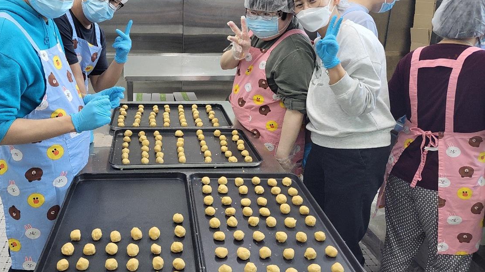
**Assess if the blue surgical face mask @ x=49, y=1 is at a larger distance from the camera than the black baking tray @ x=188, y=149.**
no

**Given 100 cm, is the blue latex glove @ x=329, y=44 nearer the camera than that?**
no

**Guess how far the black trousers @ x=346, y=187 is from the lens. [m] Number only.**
1.793

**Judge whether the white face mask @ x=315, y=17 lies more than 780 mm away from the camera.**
yes

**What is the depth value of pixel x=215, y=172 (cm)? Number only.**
166.1

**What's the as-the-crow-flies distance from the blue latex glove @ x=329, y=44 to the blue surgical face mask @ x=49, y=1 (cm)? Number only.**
89.6

